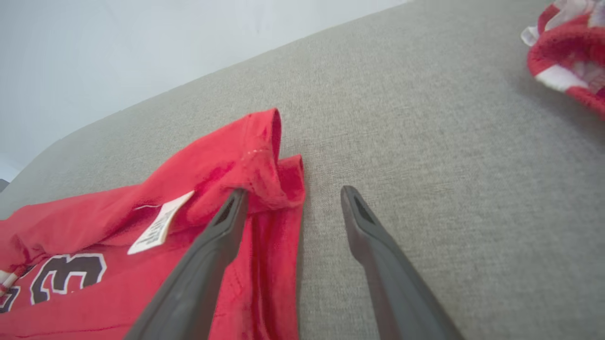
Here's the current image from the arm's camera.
1. How far into the scene is point (319, 285), counting from the camera?
a. 4 in
b. 2 in
a
2. What's the depth to point (325, 104)?
a. 33 in
b. 69 in
c. 15 in
d. 7 in
d
3. Give me the depth of point (556, 327).
a. 3 in
b. 6 in
c. 2 in
a
4. Which is more close to camera, point (104, 137) or point (512, 251)?
a. point (104, 137)
b. point (512, 251)
b
5. Taking 14 in as the threshold, is point (192, 51) beyond it from the camera?
a. No
b. Yes
b
6. Tell me the distance from the camera to point (112, 228).
a. 12 in
b. 6 in
b
